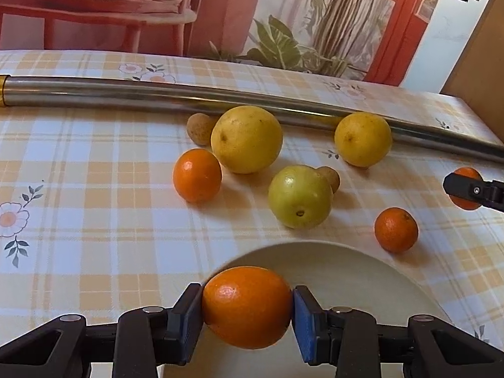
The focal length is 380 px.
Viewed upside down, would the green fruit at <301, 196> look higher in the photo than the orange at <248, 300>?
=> No
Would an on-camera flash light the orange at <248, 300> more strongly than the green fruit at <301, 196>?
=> Yes
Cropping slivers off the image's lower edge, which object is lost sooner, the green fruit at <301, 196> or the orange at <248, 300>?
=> The orange
